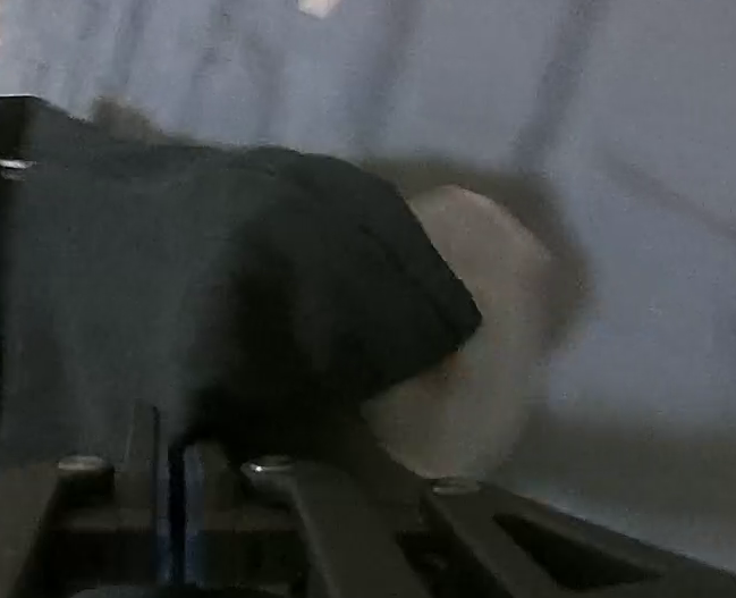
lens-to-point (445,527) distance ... 89 millimetres
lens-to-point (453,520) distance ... 89 millimetres
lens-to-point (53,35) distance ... 491 millimetres
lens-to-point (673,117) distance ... 167 millimetres
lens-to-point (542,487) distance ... 173 millimetres
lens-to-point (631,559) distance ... 78 millimetres
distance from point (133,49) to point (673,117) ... 300 millimetres
